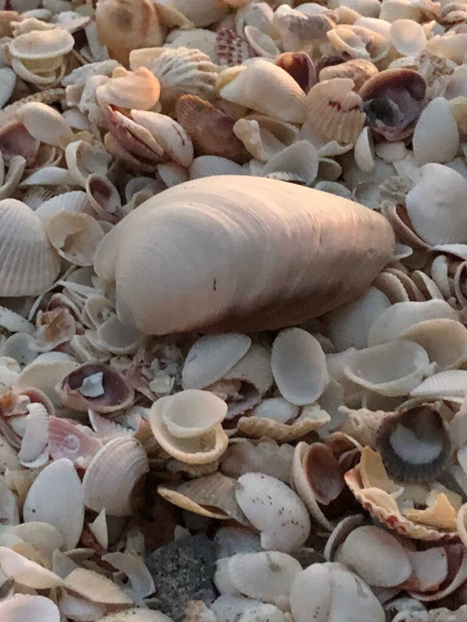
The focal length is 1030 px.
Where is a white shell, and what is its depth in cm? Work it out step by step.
Location: (58, 500)
Edges: (50, 464), (69, 548)
Size in pixels = √((69 - 50)² + (548 - 464)²) = 86 px
Actual size ≈ 1.8 cm
Distance = focal length · actual size / size in pixels = 1030 · 1.8 / 86 = 21.6 cm
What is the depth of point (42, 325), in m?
0.254
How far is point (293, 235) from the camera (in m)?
0.237
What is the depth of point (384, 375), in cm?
23.4
